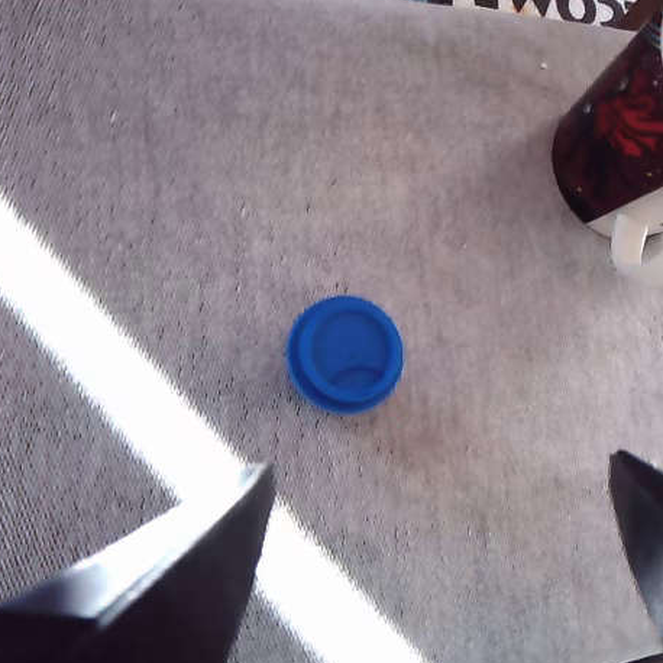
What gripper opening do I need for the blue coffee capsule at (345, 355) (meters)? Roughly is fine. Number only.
0.04
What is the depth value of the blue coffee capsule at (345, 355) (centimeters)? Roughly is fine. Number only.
20
